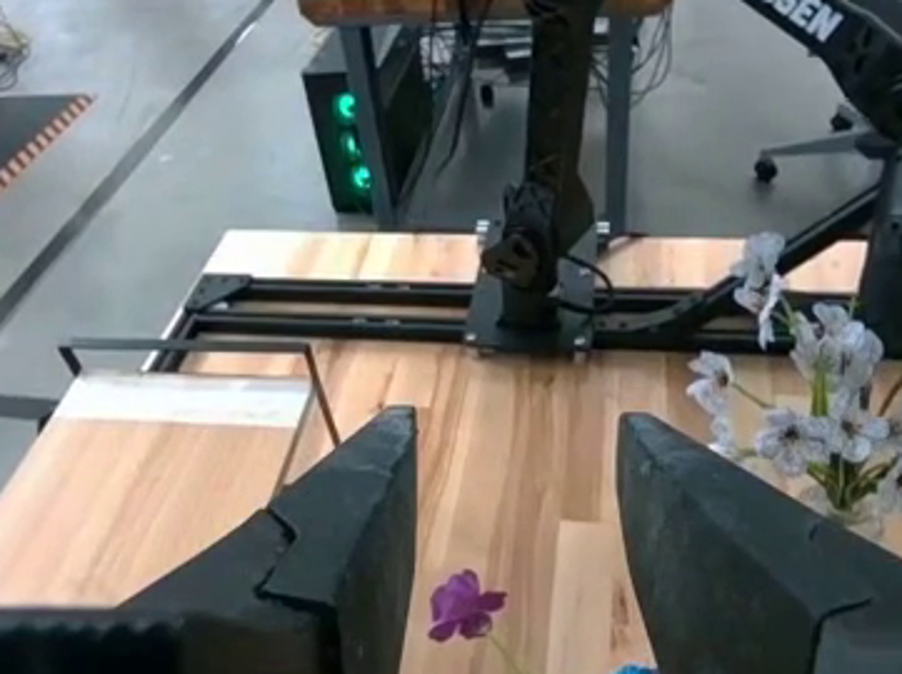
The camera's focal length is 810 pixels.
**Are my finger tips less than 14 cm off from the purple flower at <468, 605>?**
no

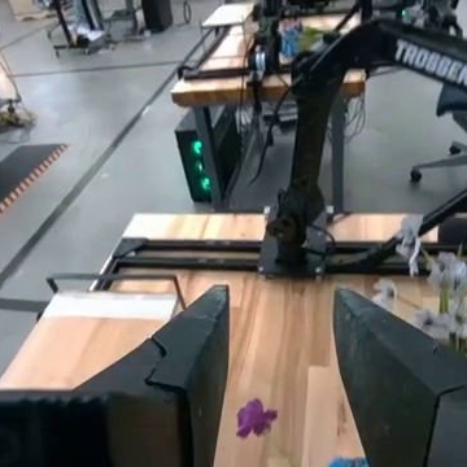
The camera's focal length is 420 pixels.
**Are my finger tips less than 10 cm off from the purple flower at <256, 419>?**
no

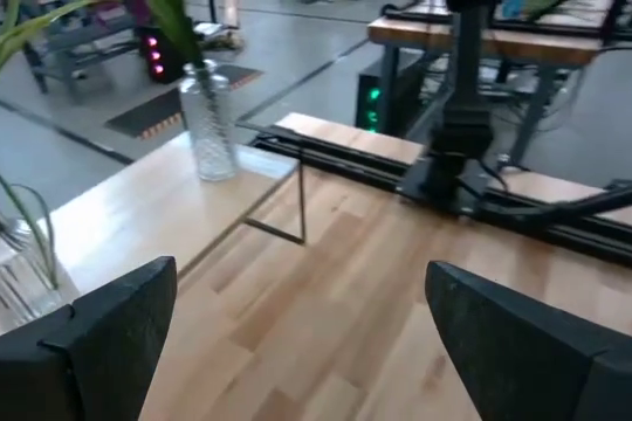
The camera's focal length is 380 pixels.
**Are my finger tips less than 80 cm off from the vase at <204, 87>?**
yes

